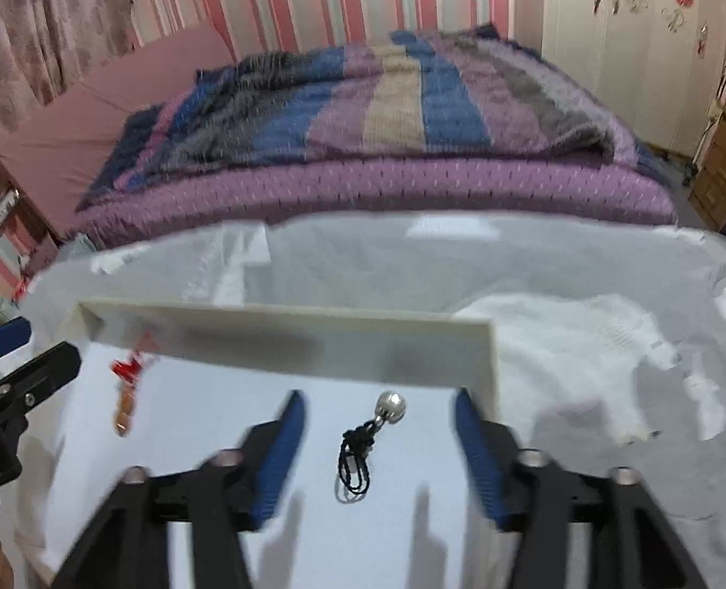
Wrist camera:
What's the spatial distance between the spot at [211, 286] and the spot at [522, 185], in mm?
733 millimetres
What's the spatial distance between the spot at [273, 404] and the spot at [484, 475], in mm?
137 millimetres
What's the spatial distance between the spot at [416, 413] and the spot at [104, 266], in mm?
355 millimetres
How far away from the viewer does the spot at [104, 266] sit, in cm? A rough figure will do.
29 centimetres
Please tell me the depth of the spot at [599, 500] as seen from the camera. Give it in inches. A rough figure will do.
2 inches
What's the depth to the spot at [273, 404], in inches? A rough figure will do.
7 inches
